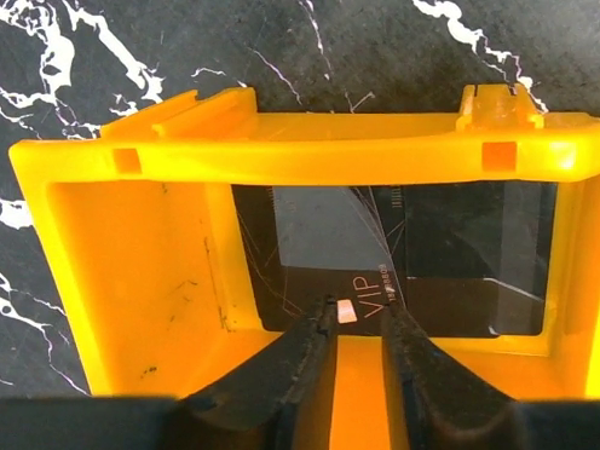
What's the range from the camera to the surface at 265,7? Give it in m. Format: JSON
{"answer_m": 0.185}
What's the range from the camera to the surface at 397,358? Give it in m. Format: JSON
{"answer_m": 0.095}
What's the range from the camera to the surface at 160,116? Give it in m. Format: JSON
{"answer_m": 0.152}
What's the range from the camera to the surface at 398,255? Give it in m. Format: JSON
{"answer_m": 0.204}
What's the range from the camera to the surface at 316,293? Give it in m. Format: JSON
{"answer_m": 0.223}
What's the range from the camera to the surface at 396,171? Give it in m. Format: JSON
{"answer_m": 0.113}
